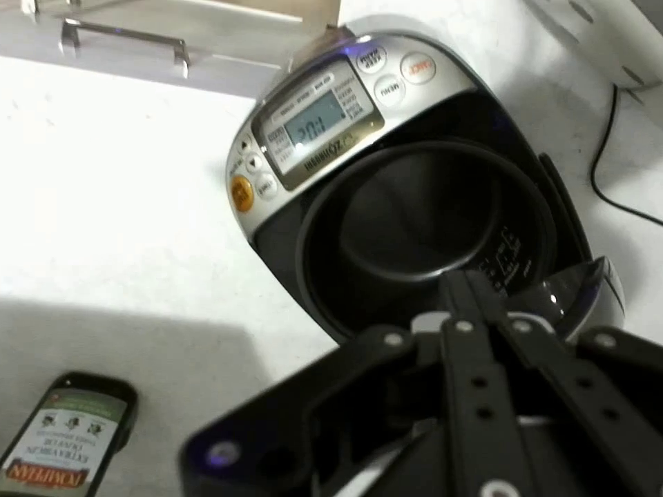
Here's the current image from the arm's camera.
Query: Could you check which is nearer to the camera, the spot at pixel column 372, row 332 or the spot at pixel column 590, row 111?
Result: the spot at pixel column 372, row 332
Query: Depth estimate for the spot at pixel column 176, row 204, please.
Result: 57.3cm
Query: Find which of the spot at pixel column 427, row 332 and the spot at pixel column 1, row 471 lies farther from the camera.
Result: the spot at pixel column 1, row 471
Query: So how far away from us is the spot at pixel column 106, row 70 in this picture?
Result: 51.5cm
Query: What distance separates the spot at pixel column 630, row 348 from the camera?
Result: 11.1cm
